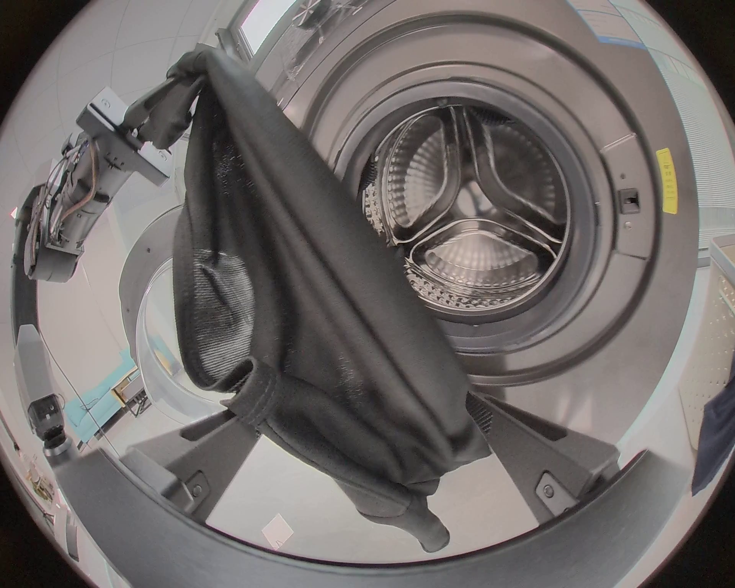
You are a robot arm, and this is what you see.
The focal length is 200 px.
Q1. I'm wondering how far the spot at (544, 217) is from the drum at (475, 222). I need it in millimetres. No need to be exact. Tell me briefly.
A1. 158 mm or so.

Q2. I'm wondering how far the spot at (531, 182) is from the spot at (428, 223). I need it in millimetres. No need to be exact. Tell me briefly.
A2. 260 mm or so.

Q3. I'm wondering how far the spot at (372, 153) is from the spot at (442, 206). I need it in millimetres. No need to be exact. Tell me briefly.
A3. 265 mm or so.

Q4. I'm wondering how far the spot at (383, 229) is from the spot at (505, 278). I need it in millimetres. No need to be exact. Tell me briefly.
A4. 355 mm or so.

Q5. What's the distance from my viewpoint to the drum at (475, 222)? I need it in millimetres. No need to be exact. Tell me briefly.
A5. Maybe 414 mm.

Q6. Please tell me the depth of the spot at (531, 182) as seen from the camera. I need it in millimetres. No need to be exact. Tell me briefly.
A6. Roughly 305 mm.

